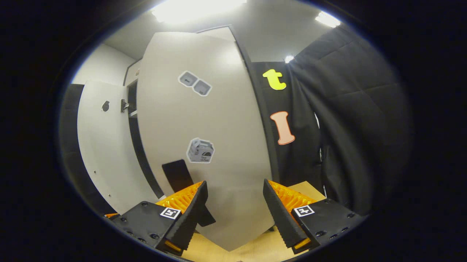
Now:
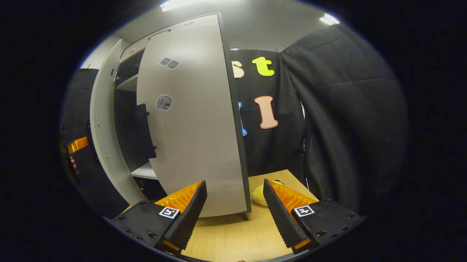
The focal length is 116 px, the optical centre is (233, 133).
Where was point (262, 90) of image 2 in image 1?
[276, 105]
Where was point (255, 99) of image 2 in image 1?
[271, 116]
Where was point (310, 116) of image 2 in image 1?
[325, 127]
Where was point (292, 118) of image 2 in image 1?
[308, 131]
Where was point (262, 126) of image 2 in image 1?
[279, 142]
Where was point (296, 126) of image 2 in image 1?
[312, 138]
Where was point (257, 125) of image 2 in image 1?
[276, 141]
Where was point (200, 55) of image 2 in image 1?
[234, 89]
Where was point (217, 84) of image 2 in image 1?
[258, 125]
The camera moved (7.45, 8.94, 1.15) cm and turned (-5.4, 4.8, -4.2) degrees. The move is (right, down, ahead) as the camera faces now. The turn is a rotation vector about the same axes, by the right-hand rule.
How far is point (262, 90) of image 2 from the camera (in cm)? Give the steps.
Same point in image 1: (276, 105)
Lens distortion: too large to triangulate
Estimated depth ≈ 96.6 cm
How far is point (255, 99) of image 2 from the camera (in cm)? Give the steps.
Same point in image 1: (271, 116)
Lens distortion: too large to triangulate
Estimated depth ≈ 95.5 cm
